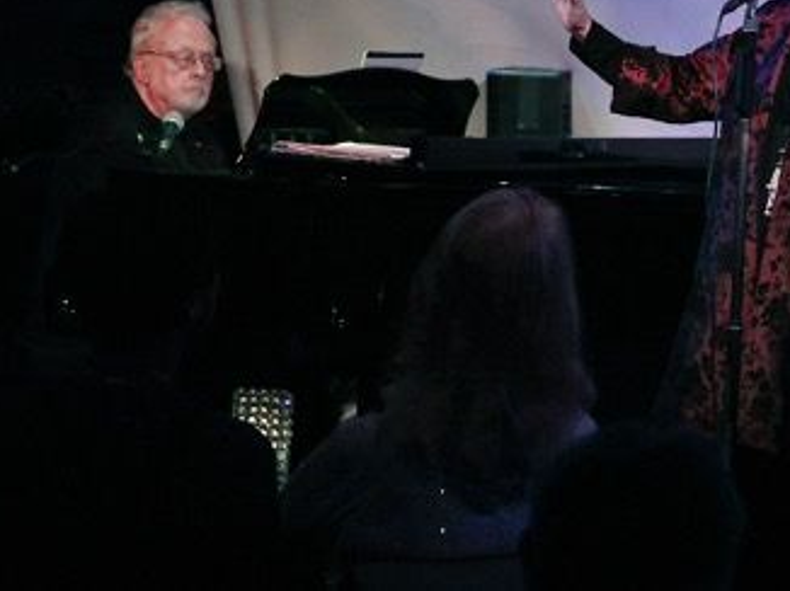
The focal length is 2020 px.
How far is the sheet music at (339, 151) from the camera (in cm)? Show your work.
Endpoints: (270, 145), (410, 156)
True size: about 35.4 cm
Size in pixels = sqrt((410 - 270)^2 + (156 - 145)^2) = 140 px
Distance from the camera = focal length * true size / size in pixels = 2020 * 35.4 / 140 = 510.8 cm
